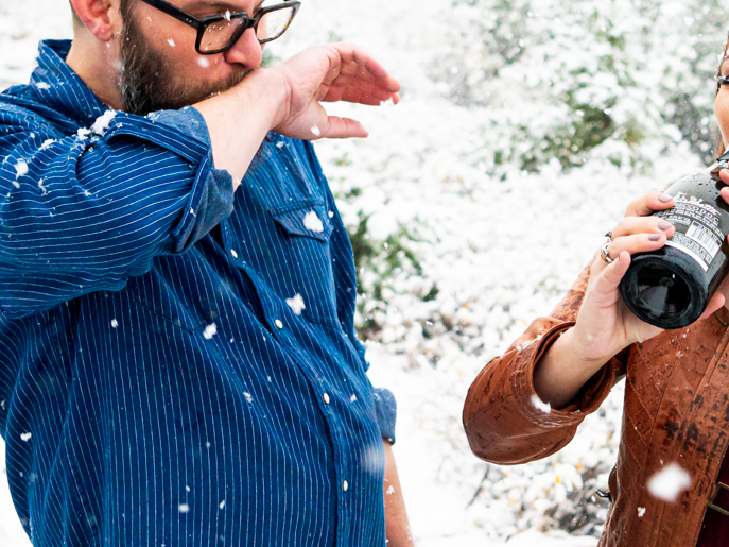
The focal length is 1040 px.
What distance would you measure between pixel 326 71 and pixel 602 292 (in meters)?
0.62

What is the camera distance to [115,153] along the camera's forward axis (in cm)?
151

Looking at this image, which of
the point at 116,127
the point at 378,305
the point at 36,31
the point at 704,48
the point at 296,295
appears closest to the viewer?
the point at 116,127

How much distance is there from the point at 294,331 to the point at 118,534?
0.43 m

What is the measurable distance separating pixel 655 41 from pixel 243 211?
78.7 feet

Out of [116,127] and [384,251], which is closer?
[116,127]

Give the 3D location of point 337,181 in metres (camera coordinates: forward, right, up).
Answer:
(8.93, -0.18, 0.77)

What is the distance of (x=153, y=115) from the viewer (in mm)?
1551

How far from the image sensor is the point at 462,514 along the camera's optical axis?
5330mm

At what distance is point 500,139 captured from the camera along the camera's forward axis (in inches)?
555

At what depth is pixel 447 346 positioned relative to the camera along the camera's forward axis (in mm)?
7514

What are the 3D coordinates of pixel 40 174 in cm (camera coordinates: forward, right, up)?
(149, -41, 13)

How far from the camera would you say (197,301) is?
5.68 ft

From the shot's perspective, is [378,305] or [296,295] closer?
[296,295]

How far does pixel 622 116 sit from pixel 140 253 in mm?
12445

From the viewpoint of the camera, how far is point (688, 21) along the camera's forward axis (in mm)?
28091

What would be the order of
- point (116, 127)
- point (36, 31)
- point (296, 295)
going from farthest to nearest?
1. point (36, 31)
2. point (296, 295)
3. point (116, 127)

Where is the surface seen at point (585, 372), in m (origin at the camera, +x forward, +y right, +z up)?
(1.73, 0.37, -0.17)

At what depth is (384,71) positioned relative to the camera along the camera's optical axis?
1885mm

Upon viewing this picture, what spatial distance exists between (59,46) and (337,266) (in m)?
0.64

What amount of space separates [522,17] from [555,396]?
23903 mm

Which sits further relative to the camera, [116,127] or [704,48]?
[704,48]

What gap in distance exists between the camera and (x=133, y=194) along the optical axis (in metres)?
1.47
